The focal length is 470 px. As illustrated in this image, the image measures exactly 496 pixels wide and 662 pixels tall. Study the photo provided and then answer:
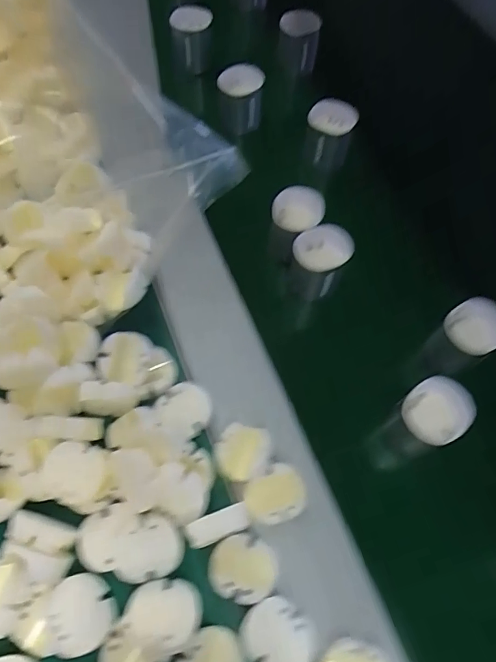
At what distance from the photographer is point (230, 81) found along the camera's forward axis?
0.32 metres

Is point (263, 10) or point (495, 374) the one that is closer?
point (263, 10)

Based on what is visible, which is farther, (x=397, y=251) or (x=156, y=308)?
(x=397, y=251)

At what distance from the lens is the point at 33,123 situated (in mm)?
290

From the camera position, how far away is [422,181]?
479 millimetres

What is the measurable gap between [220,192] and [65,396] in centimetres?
12.5

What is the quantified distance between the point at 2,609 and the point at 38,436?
0.07 meters

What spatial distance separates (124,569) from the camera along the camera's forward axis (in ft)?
0.66

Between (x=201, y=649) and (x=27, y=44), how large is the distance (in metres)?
0.34

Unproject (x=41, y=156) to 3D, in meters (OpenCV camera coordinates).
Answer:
(-0.128, -0.108, 0.288)

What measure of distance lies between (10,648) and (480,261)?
599 millimetres

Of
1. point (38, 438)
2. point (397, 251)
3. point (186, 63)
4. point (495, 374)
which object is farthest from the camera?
point (495, 374)

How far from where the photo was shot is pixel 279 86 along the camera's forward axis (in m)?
0.37

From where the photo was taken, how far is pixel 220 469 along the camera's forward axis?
0.22 metres

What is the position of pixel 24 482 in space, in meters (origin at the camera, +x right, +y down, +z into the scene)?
(-0.097, 0.066, 0.204)

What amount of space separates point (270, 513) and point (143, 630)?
70 millimetres

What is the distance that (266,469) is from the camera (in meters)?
0.22

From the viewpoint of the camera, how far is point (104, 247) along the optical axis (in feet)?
0.81

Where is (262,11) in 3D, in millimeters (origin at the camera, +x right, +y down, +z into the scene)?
(13, -281, 411)

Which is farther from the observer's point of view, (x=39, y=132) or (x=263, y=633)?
(x=39, y=132)

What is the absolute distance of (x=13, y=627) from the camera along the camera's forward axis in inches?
7.48

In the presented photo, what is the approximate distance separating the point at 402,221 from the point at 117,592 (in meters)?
0.45

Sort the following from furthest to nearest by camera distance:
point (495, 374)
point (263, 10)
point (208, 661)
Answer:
point (495, 374) → point (263, 10) → point (208, 661)
